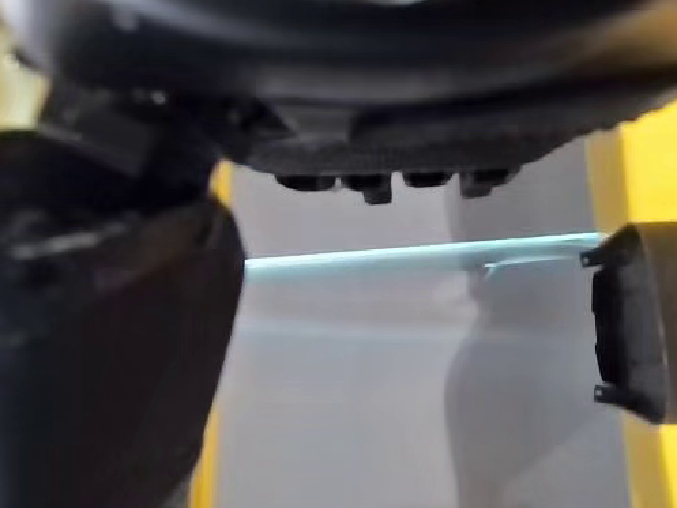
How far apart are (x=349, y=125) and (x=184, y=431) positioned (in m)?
0.061

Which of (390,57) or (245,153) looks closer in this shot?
(390,57)

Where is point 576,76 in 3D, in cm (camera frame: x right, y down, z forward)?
(3.0, -2.2, 5.1)

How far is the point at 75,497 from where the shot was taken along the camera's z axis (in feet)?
0.186

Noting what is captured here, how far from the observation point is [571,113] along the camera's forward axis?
0.181 ft

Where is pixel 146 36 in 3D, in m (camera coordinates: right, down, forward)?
(-0.023, -0.026, 0.050)

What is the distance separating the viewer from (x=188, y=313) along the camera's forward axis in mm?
69

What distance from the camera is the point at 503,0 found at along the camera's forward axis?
45 millimetres

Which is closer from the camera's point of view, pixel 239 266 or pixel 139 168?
pixel 139 168

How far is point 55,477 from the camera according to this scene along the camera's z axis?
5.3 centimetres

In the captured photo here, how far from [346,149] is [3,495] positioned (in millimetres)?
64

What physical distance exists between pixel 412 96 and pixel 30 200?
49 millimetres

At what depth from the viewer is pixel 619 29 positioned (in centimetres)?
4.7

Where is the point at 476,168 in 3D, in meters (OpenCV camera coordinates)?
(0.027, -0.016, 0.079)

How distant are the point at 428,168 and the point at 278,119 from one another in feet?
0.100

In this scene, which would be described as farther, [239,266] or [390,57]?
[239,266]

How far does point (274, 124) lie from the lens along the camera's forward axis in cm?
6.4

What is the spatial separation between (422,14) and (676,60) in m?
0.033

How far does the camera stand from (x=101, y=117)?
58mm

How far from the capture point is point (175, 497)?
81 millimetres
